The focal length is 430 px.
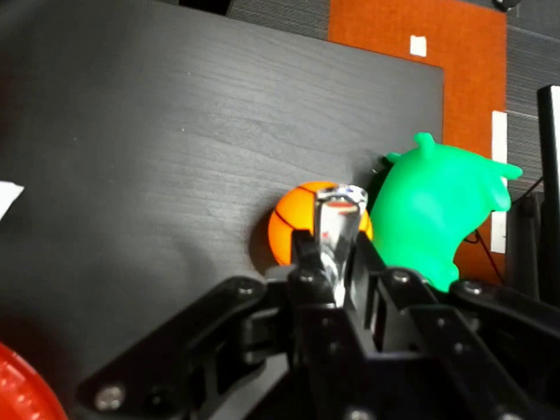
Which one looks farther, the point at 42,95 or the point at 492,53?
the point at 492,53

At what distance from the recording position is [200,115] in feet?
0.935

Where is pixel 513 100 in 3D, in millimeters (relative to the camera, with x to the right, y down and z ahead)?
(769, -365, 1482)

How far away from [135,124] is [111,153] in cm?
2.4

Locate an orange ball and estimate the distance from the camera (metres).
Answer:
(290, 213), 0.253 metres

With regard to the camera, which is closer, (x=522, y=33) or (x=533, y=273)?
(x=533, y=273)

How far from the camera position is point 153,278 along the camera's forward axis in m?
0.264

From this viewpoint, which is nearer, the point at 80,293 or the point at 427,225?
the point at 80,293

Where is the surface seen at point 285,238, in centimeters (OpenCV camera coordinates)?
(0.3, 1.7, 25.1)

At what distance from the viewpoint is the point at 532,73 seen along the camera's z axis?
1530 mm

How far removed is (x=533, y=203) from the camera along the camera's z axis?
27.84 inches

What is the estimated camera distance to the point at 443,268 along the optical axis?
26.7 centimetres

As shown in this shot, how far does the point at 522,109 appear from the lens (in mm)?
1491

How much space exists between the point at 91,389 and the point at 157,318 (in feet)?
0.614

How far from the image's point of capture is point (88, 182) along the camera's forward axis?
256 mm

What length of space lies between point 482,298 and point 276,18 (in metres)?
1.225

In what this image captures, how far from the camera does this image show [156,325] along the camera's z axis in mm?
261

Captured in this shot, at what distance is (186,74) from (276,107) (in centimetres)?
6.6
